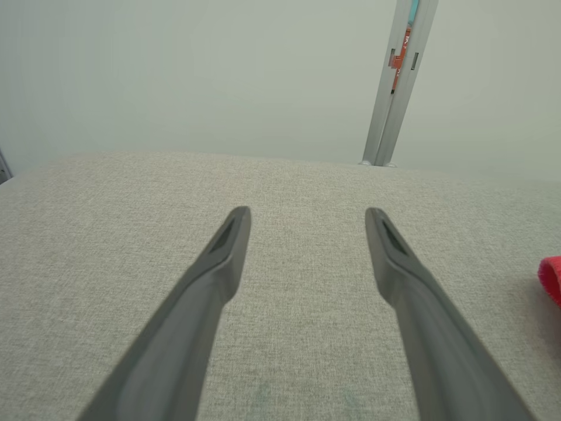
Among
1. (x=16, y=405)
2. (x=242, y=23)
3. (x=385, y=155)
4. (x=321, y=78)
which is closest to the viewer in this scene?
(x=16, y=405)

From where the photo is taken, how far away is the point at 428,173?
39.8 centimetres

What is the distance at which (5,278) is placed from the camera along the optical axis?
22.0 centimetres

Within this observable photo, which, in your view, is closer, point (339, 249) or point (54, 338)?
point (54, 338)

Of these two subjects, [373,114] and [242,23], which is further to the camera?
[373,114]

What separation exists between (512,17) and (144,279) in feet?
2.573

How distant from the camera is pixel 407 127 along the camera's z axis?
2.187 feet

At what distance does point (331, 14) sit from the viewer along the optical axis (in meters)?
0.545

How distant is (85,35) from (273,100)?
41.5 cm

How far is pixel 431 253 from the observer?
0.822 feet

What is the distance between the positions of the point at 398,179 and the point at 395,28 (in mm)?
382

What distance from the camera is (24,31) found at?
592mm

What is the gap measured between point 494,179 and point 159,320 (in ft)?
1.604

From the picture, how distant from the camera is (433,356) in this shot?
0.193ft

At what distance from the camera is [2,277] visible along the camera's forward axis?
221mm

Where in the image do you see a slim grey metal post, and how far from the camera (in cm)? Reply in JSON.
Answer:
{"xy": [395, 87], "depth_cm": 62.1}

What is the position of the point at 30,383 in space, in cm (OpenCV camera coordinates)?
(-14.1, 9.7, 16.3)

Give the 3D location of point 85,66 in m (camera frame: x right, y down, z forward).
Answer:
(-0.430, -0.318, 0.629)

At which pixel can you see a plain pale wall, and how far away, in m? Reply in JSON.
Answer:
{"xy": [158, 76], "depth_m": 0.635}
